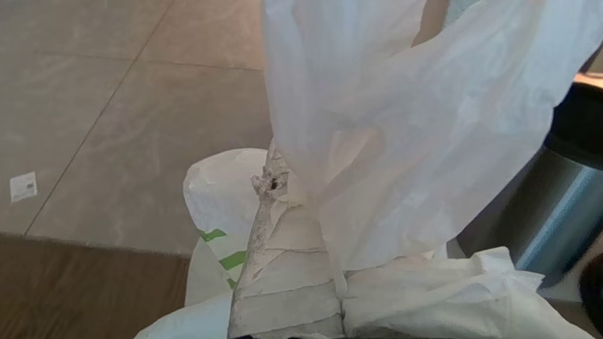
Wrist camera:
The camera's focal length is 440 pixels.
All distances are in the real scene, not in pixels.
Prompt: Could you work out the distance between pixel (x=119, y=251) and pixel (x=35, y=114)?
Response: 49.8 cm.

Prompt: Need to know the nearer one: pixel (x=119, y=251) or pixel (x=156, y=63).
Response: Pixel (x=119, y=251).

Prompt: Determine whether pixel (x=249, y=181) is positioned at a distance of less than 9.6 cm from the camera.
Response: No.

Prompt: Does pixel (x=15, y=47) appear closer to the camera than pixel (x=35, y=114) in this picture?
Response: No.

Prompt: Tell me how far into the scene pixel (x=28, y=96) sits, measured from the camera.
Response: 112.3 cm.

Prompt: camera to pixel (x=137, y=161) distance pls
Response: 98.7 cm.

